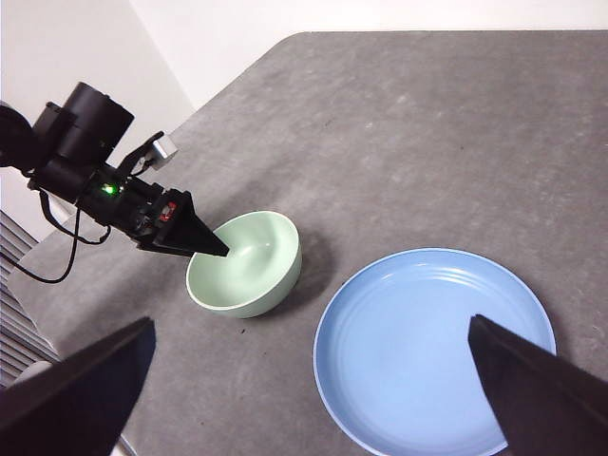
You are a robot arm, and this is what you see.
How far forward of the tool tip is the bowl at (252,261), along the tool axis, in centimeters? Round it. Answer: 37
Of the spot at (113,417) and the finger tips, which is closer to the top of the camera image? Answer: the finger tips
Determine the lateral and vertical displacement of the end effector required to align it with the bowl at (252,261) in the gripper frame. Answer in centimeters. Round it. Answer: 7 to the left, then 16 down
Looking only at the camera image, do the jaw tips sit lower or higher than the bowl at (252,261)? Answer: lower
